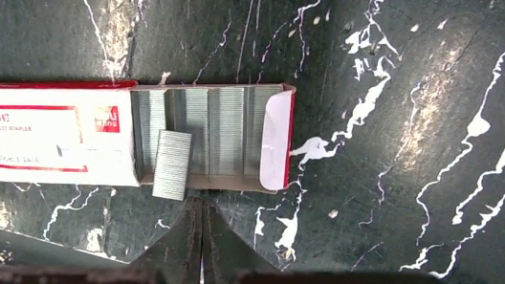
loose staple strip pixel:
(173, 163)
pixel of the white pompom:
no white pompom in view
